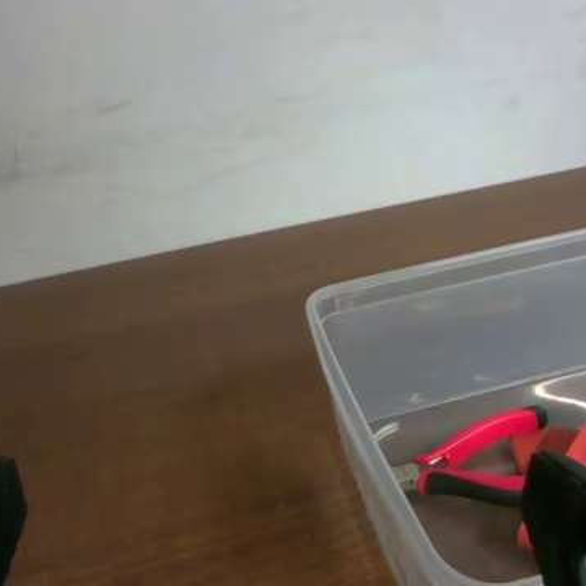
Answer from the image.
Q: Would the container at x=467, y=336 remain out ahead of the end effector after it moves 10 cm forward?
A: Yes
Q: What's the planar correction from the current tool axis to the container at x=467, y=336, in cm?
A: Right 11.7 cm, then down 9.1 cm
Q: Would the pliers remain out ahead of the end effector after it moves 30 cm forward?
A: No
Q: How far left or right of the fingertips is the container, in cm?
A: Right 11.7 cm
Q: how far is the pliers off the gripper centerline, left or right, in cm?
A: Right 8.1 cm
